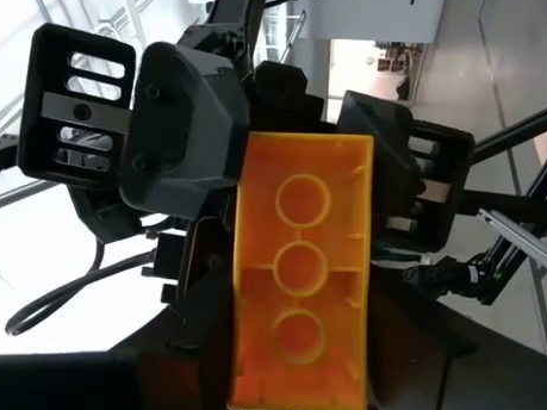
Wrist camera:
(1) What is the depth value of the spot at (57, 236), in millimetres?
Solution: Somewhere near 2634 millimetres.
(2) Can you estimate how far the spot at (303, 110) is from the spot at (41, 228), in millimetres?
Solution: About 2833 millimetres apart.
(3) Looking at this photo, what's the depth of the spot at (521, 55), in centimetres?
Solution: Maybe 286.2 centimetres.
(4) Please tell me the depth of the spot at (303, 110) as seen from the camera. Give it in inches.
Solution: Somewhere near 6.3 inches.
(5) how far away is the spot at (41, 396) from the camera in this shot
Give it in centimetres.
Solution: Somewhere near 3.4 centimetres.
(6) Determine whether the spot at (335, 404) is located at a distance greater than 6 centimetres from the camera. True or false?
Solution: true
